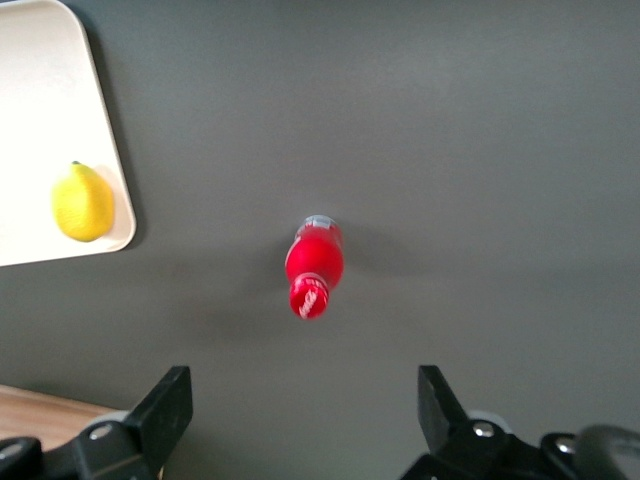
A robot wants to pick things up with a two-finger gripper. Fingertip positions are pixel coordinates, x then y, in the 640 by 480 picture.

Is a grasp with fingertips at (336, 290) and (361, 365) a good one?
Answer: No

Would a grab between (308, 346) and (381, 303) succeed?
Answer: No

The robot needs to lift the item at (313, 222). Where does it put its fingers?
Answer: [[279, 273], [343, 282]]

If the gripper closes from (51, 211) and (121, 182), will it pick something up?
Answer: Yes

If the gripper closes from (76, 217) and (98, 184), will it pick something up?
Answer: No

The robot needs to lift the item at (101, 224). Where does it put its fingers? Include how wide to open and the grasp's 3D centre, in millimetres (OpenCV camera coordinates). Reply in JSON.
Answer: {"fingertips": [[48, 184], [130, 201]], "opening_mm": 90, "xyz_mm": [-252, -51, 411]}

